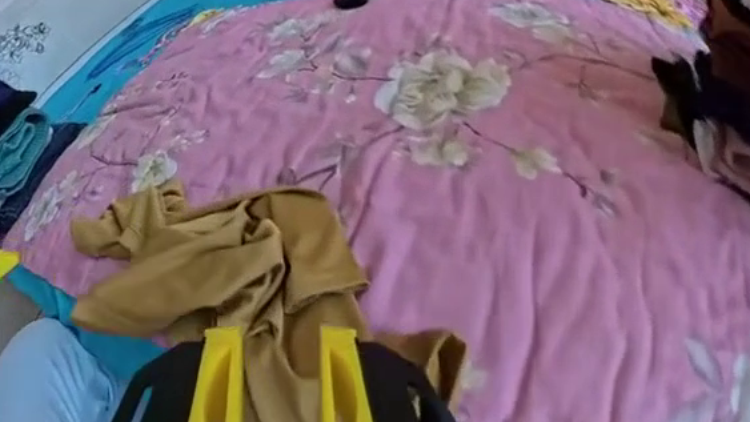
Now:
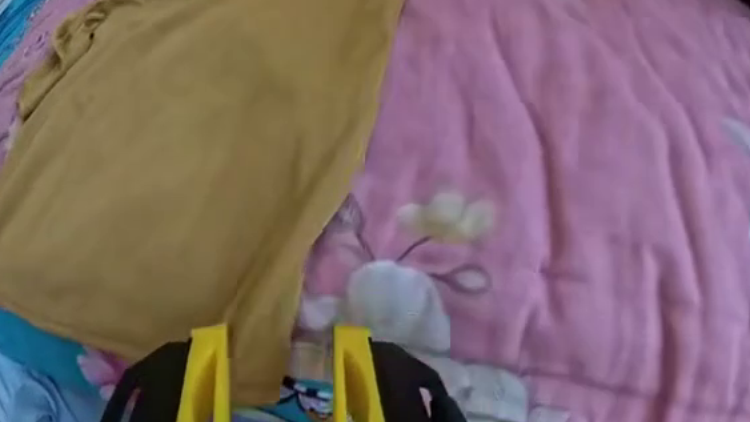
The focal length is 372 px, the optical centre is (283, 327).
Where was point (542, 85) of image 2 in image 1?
[551, 293]
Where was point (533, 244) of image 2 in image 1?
[503, 404]
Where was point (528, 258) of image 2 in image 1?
[496, 413]
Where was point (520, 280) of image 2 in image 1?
out of view
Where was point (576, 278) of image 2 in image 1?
out of view
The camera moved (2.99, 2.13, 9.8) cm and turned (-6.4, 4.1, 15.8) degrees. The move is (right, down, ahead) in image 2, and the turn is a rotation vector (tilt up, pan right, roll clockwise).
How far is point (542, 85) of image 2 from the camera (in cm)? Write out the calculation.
Same point in image 1: (551, 293)
Lens distortion: too large to triangulate
Depth ≈ 13.8 cm
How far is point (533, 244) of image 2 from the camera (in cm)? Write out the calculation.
Same point in image 1: (503, 404)
Lens distortion: too large to triangulate
Depth ≈ 13.4 cm
